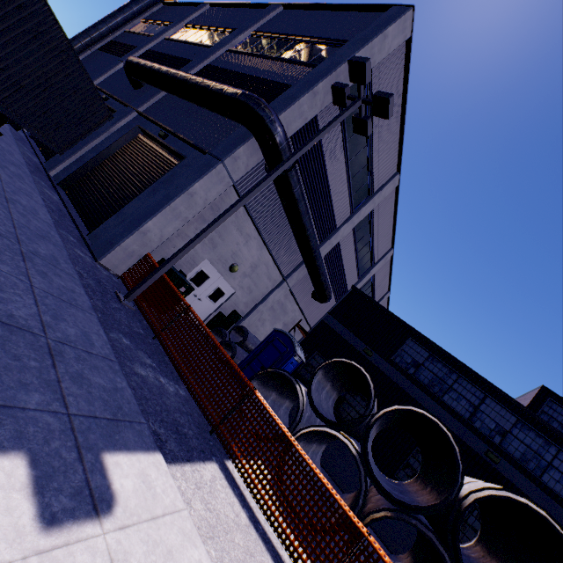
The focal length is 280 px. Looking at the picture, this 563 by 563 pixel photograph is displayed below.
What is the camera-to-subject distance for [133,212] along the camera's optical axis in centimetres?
934

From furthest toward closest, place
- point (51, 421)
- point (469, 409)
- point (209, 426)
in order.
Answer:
point (469, 409)
point (209, 426)
point (51, 421)

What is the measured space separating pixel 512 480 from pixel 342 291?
1439 centimetres

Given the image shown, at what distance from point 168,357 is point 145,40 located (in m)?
24.5

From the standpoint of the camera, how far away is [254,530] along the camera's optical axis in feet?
14.6

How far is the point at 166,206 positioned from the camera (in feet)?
29.6

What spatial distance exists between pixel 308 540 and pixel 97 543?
3669 millimetres

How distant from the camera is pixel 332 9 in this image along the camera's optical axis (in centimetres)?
1348

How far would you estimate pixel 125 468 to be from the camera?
10.1 feet

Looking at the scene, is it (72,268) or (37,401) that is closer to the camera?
(37,401)

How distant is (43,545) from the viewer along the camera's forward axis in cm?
194

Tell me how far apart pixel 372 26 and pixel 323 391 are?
14.4m

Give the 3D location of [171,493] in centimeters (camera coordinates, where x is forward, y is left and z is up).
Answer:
(336, 131, -252)

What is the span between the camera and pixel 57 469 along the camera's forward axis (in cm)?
244

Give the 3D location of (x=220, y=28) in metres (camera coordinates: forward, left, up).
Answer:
(16.92, 3.68, 15.20)

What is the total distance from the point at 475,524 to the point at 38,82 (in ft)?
64.7

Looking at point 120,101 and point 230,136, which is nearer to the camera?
point 230,136

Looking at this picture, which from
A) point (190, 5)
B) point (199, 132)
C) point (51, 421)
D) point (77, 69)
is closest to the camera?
point (51, 421)

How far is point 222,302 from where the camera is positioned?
13.9 metres

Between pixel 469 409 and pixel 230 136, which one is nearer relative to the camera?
pixel 230 136

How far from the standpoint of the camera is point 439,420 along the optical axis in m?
6.34

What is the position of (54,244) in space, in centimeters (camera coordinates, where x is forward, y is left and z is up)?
(647, 521, 84)

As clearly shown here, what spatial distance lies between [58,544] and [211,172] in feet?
30.2
